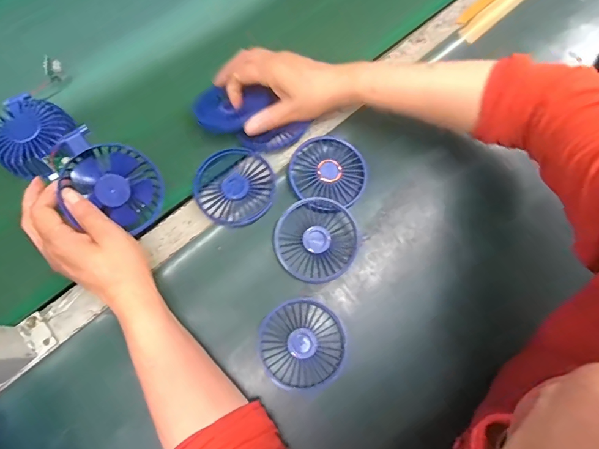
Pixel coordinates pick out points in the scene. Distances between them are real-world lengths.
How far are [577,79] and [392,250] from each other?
227mm

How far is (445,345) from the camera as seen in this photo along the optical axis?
0.433 meters

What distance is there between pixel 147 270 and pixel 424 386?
0.321 m

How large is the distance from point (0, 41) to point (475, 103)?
654 millimetres

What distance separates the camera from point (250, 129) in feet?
1.361

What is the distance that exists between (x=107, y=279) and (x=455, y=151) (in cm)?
42.8

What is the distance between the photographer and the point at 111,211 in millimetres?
375

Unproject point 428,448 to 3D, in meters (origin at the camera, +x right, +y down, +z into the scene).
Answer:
(0.137, 0.238, 0.406)

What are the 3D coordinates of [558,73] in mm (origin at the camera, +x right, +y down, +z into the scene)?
(235, -137, 347)

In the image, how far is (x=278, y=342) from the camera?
1.289 ft

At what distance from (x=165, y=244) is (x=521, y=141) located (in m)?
0.385

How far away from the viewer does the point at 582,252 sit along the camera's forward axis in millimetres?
281

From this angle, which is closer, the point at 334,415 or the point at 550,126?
the point at 550,126

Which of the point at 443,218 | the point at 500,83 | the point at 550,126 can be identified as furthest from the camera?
the point at 443,218

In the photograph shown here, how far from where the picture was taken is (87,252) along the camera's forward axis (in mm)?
331

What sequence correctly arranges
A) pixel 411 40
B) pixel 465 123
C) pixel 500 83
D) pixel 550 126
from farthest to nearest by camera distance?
pixel 411 40, pixel 465 123, pixel 500 83, pixel 550 126

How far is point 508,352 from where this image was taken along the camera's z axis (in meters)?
0.419

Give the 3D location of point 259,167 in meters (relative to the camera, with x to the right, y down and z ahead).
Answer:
(-0.045, -0.064, 0.429)

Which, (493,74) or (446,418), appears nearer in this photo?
(493,74)

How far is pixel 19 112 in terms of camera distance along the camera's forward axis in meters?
0.418

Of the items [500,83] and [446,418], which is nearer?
[500,83]

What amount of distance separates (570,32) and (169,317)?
25.08 inches

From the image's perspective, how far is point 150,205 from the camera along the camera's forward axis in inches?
15.76
